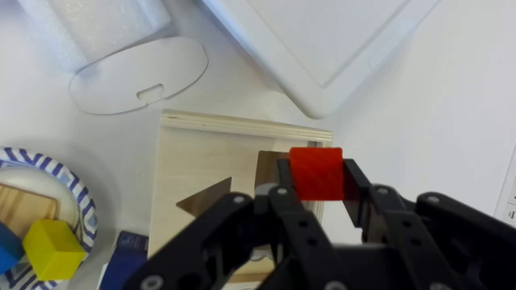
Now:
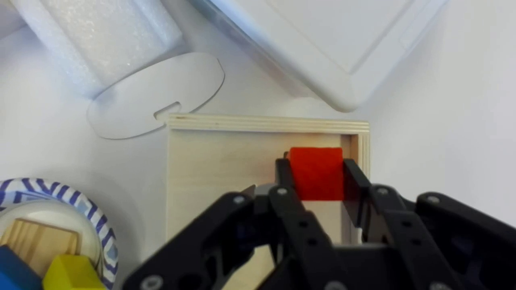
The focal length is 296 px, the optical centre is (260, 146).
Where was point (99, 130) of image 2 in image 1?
[81, 105]
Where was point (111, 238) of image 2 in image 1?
[92, 208]
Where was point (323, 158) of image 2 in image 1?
moved
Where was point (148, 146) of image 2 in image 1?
[129, 124]
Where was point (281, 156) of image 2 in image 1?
[256, 155]
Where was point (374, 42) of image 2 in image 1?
[347, 60]
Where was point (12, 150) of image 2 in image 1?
out of view
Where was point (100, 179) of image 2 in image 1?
[81, 151]
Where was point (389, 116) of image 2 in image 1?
[352, 115]
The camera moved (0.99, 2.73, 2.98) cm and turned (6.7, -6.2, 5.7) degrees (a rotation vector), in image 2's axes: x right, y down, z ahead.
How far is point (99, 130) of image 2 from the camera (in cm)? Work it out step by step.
In image 1: (81, 105)
Lens distortion: small
With the camera's turn undone = (81, 105) rotated by (-6.7, 6.2, -5.7) degrees = (122, 156)
Parallax in y = 156 - 130 = 26 px
Pixels from centre = 156 - 146 = 10 px
Depth = (focal length × move down - pixels from centre × move ahead) / parallax = (296 × 2.73 - 10 × 2.98) / 26 = (808.08 - 29.8) / 26 = 778.28 / 26 = 29.9 cm
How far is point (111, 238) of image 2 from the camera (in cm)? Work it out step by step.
In image 1: (92, 208)
Lens distortion: small
With the camera's turn undone = (92, 208) rotated by (-6.7, 6.2, -5.7) degrees = (136, 256)
Parallax in x = 136 - 111 = 25 px
Pixels from centre = 136 - 260 = -124 px
Depth = (focal length × move right - pixels from centre × move ahead) / parallax = (296 × 0.99 - (-124) × 2.98) / 25 = (293.04 - (-369.52)) / 25 = 662.56 / 25 = 26.5 cm
